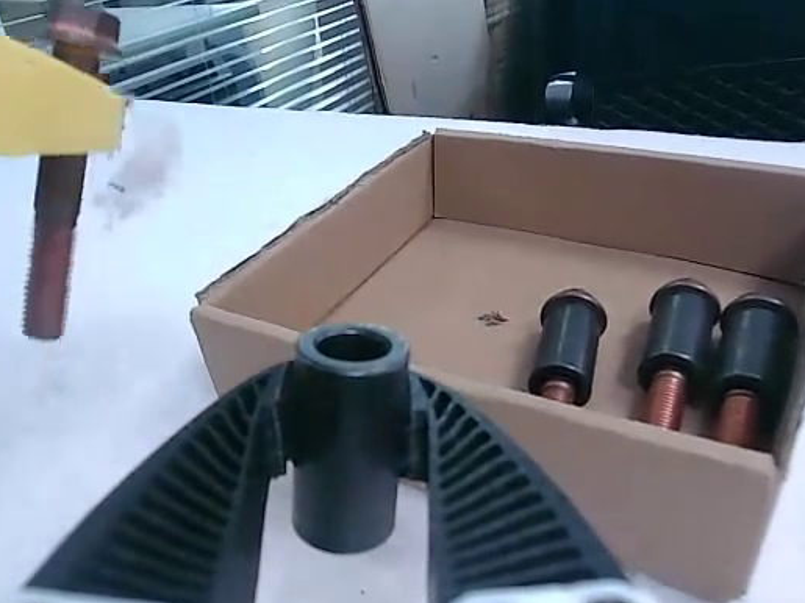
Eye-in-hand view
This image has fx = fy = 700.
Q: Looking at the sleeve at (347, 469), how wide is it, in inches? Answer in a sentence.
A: A grasp on the sleeve at (347, 469) requires a jaw opening of about 0.8 in.
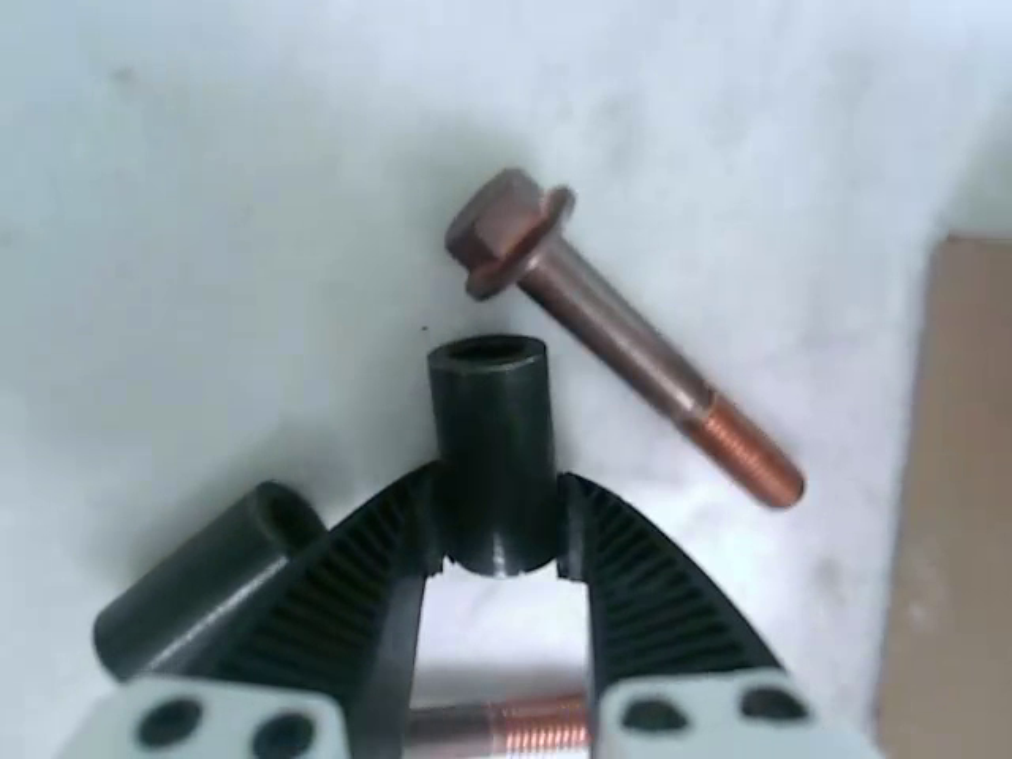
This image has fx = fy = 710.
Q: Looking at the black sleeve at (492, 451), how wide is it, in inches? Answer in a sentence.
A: A grasp on the black sleeve at (492, 451) requires a jaw opening of about 0.7 in.
